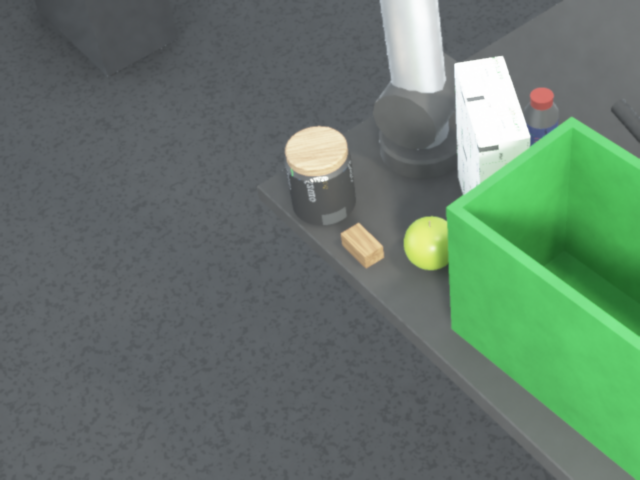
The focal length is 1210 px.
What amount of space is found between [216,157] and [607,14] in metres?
1.083

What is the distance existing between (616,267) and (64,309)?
4.298ft

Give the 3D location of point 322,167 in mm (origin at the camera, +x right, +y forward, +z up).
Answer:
(3, 1544, 93)

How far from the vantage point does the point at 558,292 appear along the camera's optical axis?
4.051ft

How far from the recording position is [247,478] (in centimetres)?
213.5

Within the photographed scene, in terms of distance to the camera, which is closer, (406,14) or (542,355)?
(542,355)

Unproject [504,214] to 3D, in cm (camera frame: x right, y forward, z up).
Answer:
(21.3, 139.4, 2.9)

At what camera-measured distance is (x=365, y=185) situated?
5.469ft

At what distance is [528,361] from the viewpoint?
1.373 meters

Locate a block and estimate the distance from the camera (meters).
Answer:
(362,245), 1.565 meters

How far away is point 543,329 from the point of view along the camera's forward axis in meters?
1.304

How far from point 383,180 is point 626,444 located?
0.536 metres

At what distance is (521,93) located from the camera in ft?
5.760

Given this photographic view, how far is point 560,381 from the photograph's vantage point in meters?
1.339

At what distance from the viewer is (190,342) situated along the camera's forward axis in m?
2.350

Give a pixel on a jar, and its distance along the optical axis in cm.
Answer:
(320,176), 155.5 cm

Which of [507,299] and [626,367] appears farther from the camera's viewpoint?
[507,299]

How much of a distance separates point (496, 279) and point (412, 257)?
217 mm

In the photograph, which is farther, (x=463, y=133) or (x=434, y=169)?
(x=434, y=169)
